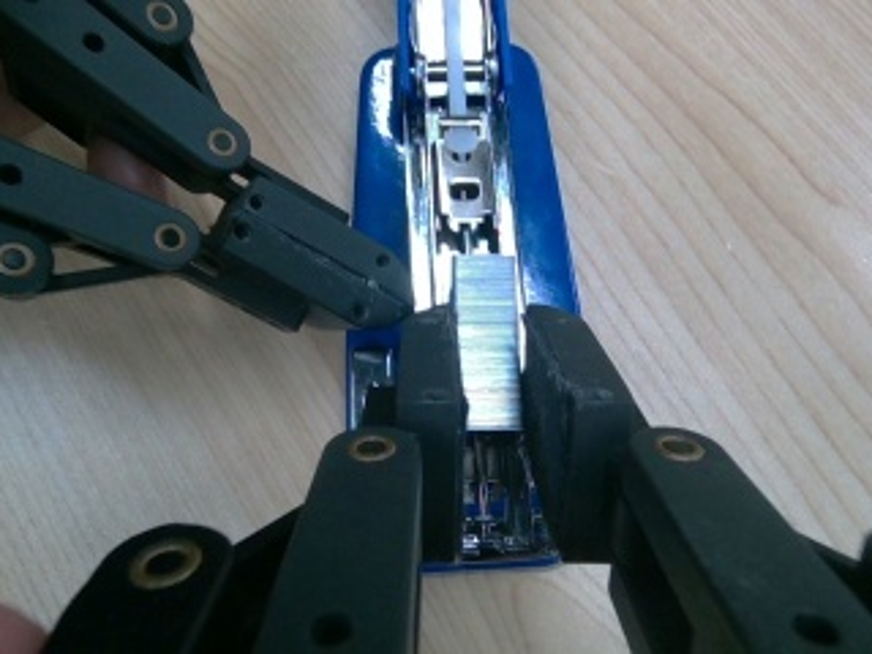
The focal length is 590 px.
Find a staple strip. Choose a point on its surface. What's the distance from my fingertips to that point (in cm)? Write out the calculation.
Where the fingertips would meet: at (489, 361), depth ≈ 11.2 cm
Staple strip: at (489, 341), depth ≈ 9.6 cm
Forward = object depth − fingertip depth = 9.6 − 11.2 = -1.6 cm
Right of the fingertips ≈ -0.1 cm
Down from the fingertips ≈ -0.4 cm
Distance = √(forward² + right² + down²) = √((-1.6)² + (-0.1)² + (-0.4)²) = 1.7 cm
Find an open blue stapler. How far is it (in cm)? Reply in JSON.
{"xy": [467, 205], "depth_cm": 12.0}
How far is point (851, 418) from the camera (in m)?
0.147
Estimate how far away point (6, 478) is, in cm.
14.1
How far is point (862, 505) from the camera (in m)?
0.142
